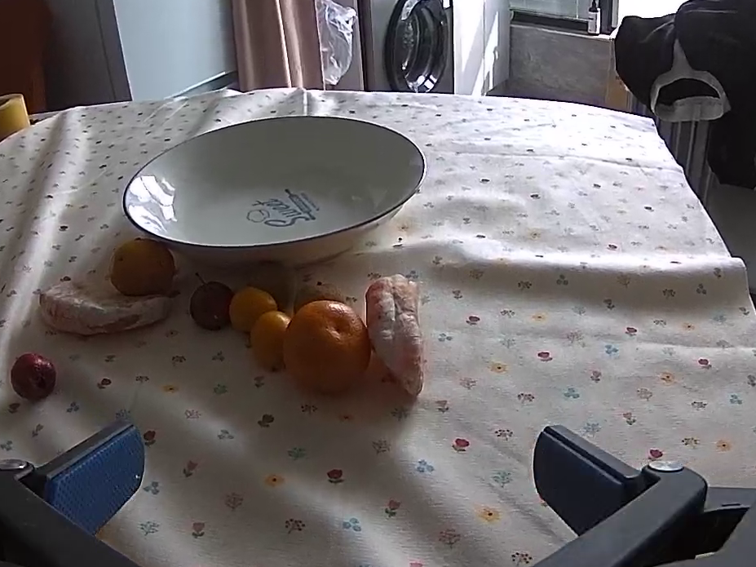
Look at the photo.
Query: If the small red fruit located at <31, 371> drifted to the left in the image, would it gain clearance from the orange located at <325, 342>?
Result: yes
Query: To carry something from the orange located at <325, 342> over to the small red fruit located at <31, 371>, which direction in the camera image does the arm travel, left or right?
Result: left
